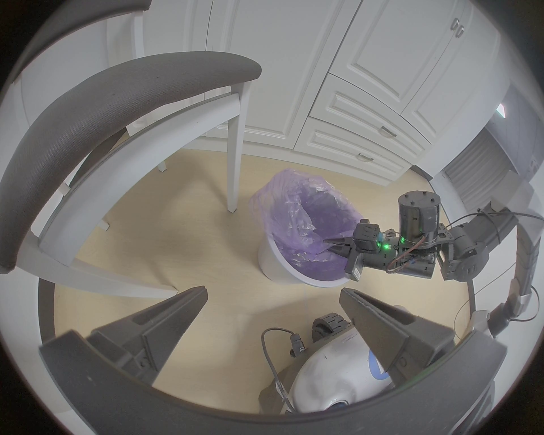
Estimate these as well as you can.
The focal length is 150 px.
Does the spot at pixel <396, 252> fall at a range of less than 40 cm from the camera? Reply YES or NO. YES
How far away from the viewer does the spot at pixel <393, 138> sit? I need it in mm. 540 mm
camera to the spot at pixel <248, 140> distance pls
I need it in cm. 59.9 cm
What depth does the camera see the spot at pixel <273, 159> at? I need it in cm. 70.9 cm
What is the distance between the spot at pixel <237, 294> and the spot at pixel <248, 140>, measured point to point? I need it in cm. 60.4 cm
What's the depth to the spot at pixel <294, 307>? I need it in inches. 16.3 in
